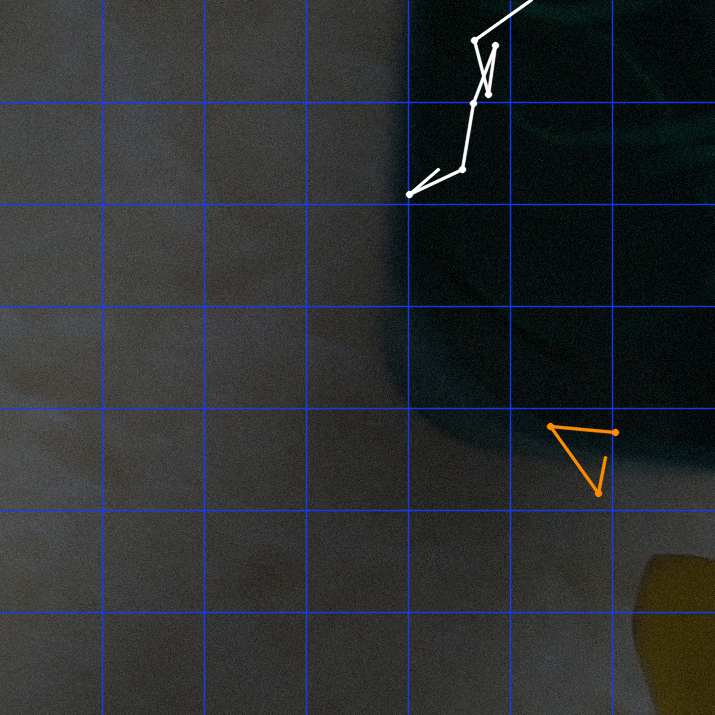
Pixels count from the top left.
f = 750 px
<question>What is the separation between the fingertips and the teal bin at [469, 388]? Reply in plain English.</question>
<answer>The gap between the jaw tips and the teal bin at [469, 388] is about 92 millimetres.</answer>
